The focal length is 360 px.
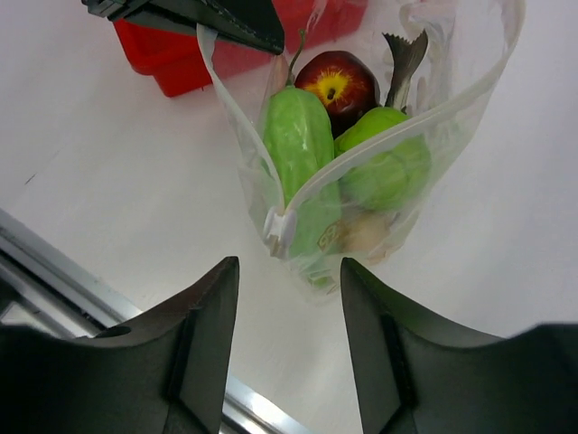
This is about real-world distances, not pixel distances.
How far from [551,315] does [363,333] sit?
361 mm

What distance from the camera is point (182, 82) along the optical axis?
15.36 inches

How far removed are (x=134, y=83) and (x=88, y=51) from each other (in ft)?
0.255

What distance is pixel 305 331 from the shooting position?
0.349 meters

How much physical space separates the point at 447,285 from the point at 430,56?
0.227m

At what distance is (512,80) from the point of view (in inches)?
17.28

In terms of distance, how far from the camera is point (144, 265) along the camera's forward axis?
0.363m

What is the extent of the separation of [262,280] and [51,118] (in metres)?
0.312

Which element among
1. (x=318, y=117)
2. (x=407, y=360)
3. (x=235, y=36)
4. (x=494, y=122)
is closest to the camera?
(x=407, y=360)

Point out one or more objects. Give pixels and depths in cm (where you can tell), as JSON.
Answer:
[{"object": "zipper", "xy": [424, 118]}, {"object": "long green vegetable", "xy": [297, 146], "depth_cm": 20.0}, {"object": "white slider", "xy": [277, 227], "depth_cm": 16.4}, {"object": "red apple", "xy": [339, 83], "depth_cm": 27.6}, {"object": "round green fruit", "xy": [390, 171]}]

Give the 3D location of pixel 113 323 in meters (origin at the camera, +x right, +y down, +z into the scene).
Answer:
(-0.178, 0.101, 0.348)

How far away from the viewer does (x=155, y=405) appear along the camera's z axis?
0.205 ft

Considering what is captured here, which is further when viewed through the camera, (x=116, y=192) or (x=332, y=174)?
(x=116, y=192)

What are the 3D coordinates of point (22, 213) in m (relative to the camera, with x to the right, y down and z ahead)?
(-0.290, -0.008, 0.375)

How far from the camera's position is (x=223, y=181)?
0.391 metres

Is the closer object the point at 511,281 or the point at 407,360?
the point at 407,360

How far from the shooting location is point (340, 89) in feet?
0.904

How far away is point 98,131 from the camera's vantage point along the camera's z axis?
0.404 m
